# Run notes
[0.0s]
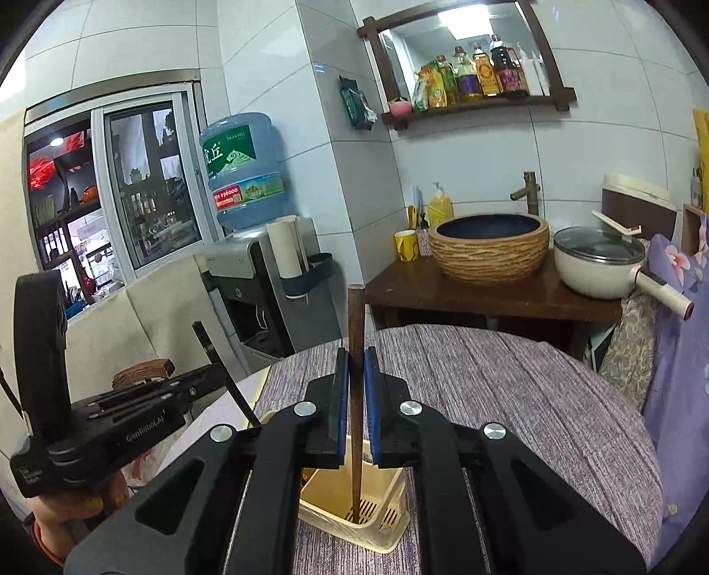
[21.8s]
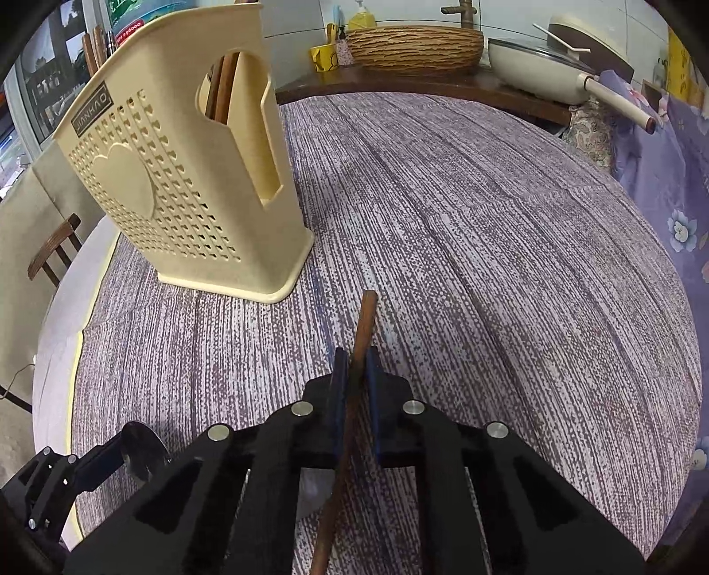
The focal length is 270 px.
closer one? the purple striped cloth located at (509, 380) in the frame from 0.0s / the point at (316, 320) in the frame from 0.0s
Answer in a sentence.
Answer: Between the purple striped cloth located at (509, 380) in the frame from 0.0s and the point at (316, 320) in the frame from 0.0s, the one more in the foreground is the purple striped cloth located at (509, 380) in the frame from 0.0s.
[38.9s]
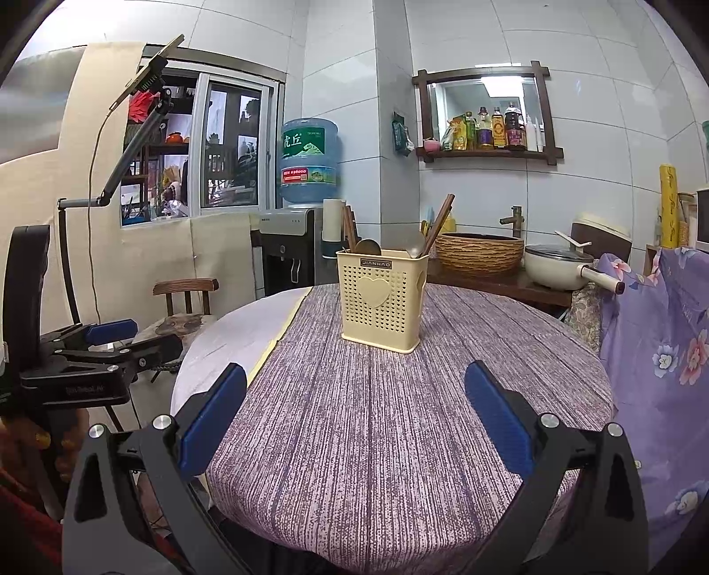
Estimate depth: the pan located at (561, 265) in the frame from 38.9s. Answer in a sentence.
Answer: The z-distance from the camera to the pan located at (561, 265) in the frame from 38.9s is 68.7cm.
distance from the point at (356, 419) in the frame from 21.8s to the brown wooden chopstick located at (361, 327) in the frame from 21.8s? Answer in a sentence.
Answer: Taking depth into account, the point at (356, 419) in the frame from 21.8s and the brown wooden chopstick located at (361, 327) in the frame from 21.8s are 4.7cm apart.
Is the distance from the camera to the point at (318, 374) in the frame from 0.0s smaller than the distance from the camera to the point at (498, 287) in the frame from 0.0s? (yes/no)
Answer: yes
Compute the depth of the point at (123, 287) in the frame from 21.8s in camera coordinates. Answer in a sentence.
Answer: The point at (123, 287) in the frame from 21.8s lies at roughly 19.2cm from the camera.
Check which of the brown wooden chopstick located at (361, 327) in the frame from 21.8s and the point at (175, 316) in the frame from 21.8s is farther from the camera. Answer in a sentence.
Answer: Ranking the brown wooden chopstick located at (361, 327) in the frame from 21.8s and the point at (175, 316) in the frame from 21.8s by depth, the farther comes out as the point at (175, 316) in the frame from 21.8s.
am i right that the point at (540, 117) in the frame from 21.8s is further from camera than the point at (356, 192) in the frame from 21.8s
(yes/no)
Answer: yes
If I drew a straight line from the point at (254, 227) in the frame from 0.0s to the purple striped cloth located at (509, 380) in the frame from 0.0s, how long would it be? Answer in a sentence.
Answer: The straight-line distance between the point at (254, 227) in the frame from 0.0s and the purple striped cloth located at (509, 380) in the frame from 0.0s is 82.3cm.
